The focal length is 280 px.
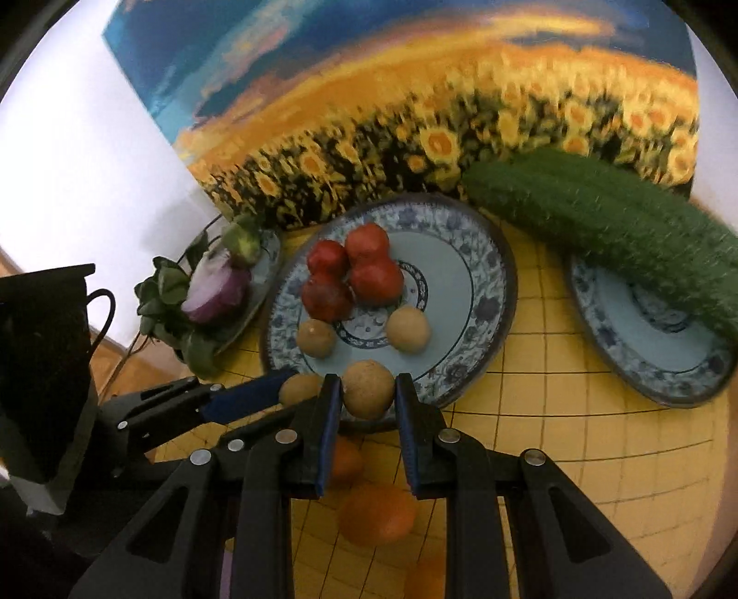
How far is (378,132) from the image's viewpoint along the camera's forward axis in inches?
7.16

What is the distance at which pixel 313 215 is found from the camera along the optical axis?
275mm

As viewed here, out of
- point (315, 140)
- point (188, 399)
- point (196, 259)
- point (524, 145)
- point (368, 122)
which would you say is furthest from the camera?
point (196, 259)

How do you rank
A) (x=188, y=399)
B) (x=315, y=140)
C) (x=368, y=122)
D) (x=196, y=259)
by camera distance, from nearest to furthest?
(x=188, y=399)
(x=368, y=122)
(x=315, y=140)
(x=196, y=259)

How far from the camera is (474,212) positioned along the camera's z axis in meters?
0.173

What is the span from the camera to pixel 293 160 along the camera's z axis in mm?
223

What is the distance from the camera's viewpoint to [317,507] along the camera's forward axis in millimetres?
133

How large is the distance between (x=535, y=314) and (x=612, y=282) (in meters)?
0.055

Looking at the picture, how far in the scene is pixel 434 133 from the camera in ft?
0.556

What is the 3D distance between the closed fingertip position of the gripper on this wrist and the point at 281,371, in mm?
53

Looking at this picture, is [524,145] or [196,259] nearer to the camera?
[524,145]

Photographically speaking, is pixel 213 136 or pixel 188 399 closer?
pixel 188 399

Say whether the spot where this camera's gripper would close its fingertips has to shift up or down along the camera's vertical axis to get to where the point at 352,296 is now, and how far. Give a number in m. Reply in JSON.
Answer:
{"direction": "up", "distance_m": 0.044}

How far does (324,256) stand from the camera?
0.193 meters

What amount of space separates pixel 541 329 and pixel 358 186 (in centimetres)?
18.3

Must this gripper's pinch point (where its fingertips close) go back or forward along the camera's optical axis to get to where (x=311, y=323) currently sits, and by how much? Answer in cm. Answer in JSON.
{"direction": "forward", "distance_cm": 4.2}

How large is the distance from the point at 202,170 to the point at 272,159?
0.352ft

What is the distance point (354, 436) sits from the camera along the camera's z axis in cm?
14.9

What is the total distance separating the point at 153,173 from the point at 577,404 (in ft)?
1.651

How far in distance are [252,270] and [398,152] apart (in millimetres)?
183

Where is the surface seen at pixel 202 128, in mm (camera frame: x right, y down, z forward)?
(-169, -181, 206)

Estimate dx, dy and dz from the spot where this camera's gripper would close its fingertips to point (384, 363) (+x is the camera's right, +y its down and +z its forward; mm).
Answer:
(7, -4, 31)

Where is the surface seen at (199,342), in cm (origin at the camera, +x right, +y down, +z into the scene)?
(-14.6, 2.9, 21.1)

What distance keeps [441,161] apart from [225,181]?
230mm

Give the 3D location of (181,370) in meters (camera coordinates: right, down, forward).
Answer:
(-0.218, 0.072, 0.268)

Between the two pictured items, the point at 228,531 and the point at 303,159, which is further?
the point at 303,159

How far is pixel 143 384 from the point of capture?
30.6 centimetres
